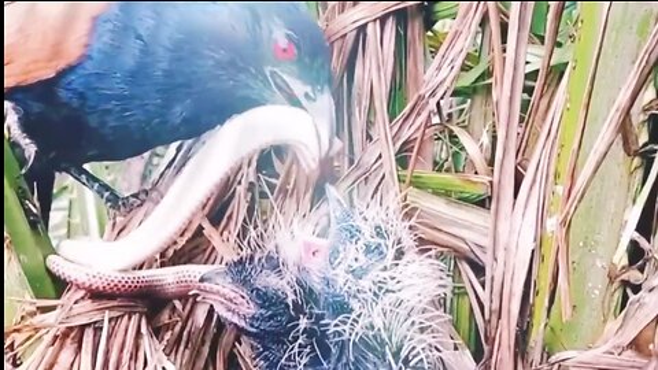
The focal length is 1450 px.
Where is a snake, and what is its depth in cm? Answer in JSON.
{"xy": [200, 182], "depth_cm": 59.3}
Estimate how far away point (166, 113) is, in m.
0.587
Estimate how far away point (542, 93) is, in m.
0.545
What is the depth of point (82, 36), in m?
0.591
